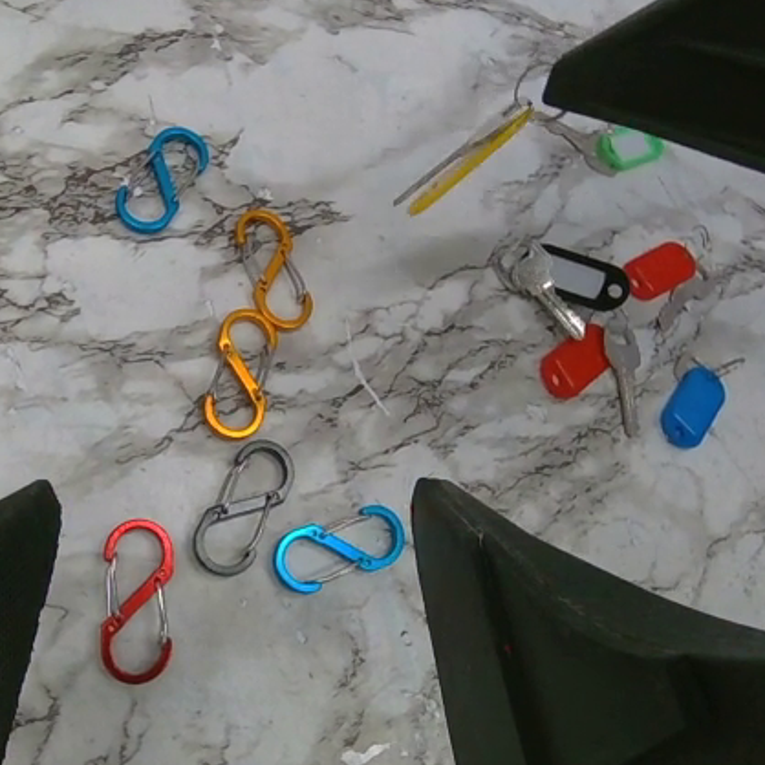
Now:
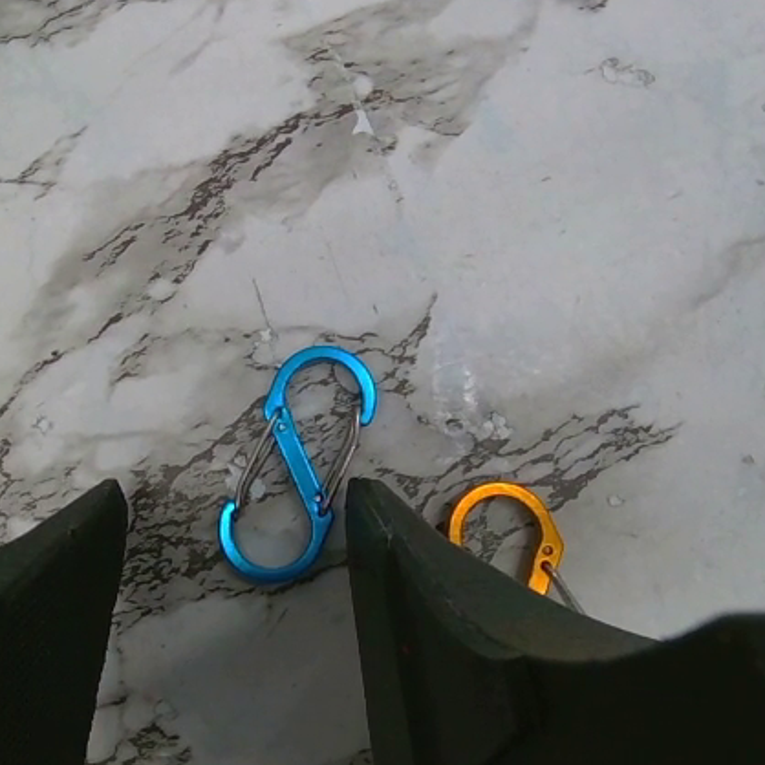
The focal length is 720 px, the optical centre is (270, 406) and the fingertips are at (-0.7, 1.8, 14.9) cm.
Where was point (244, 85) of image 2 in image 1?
[156, 8]
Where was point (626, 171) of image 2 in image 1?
[340, 104]
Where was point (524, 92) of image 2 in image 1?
[296, 56]
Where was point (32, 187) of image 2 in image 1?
[29, 16]
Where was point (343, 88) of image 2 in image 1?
[208, 26]
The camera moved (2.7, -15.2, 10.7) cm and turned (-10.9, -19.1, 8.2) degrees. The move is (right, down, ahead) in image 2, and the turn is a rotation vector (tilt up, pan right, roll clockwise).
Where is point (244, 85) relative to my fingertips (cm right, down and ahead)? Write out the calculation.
Match in image 1: (156, 8)
Lens distortion: small
Corrected for the turn = (156, 8) rotated by (10.9, 19.1, -8.2) degrees = (325, -183)
Shift in y = -183 - 85 = -268 px
Pixels from centre = -183 - 406 = -589 px
Depth = (focal length * move down - pixels from centre * move ahead) / shift = (720 * (-15.2) - (-589) * 10.7) / (-268) = (-10944 - (-6302.3)) / (-268) = -4641.7 / (-268) = 17.3 cm
Right of the camera = (x - centre x) * depth / focal length = (244 - 270) * 17.3 / 720 = -0.6 cm
Down from the camera = (y - centre y) * depth / focal length = (85 - 406) * 17.3 / 720 = -7.7 cm
Offset = (right, down, depth) - fingertips = (-0.6, -7.7, 17.3) - (-0.7, 1.8, 14.9) = (0.1, -9.5, 2.4) cm
Would the fingertips close on that exact spot? no
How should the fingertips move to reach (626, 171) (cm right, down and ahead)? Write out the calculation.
Match in image 1: (340, 104)
Lens distortion: small
Corrected for the turn = (340, 104) rotated by (10.9, 19.1, -8.2) degrees = (557, -140)
Shift in y = -140 - 171 = -311 px
Pixels from centre = -140 - 406 = -546 px
Depth = (focal length * move down - pixels from centre * move ahead) / shift = (720 * (-15.2) - (-546) * 10.7) / (-311) = (-10944 - (-5842.2)) / (-311) = -5101.8 / (-311) = 16.4 cm
Right of the camera: about 8.3 cm
Down from the camera: about -5.4 cm
Offset = (right, down, depth) - fingertips = (8.3, -5.4, 16.4) - (-0.7, 1.8, 14.9) = (9.0, -7.2, 1.5) cm
Would the fingertips close on that exact spot? no
